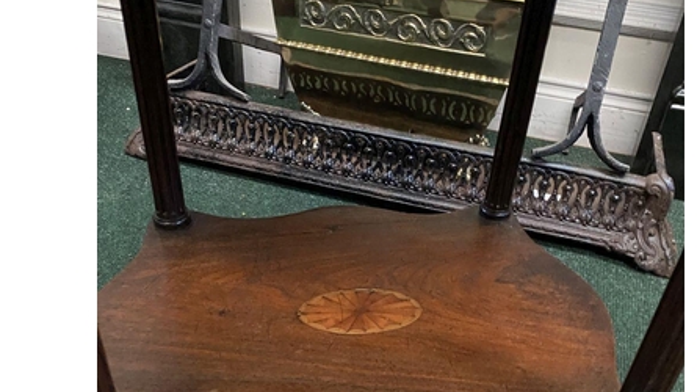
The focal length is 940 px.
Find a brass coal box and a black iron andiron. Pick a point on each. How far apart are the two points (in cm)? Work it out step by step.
Brass coal box: at (398, 35), depth ~ 167.5 cm
Black iron andiron: at (603, 60), depth ~ 154.4 cm
Difference in the image plane ~ 34.3 cm
Depth difference = 167.5 - 154.4 = 13.1 cm
Straight-line distance = sqrt(difference in the image plane**2 + depth difference**2) = sqrt(34.3**2 + 13.1**2) = 36.7 cm
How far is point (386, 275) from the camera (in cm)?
121.9
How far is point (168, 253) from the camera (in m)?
1.232
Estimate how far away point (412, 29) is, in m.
1.660
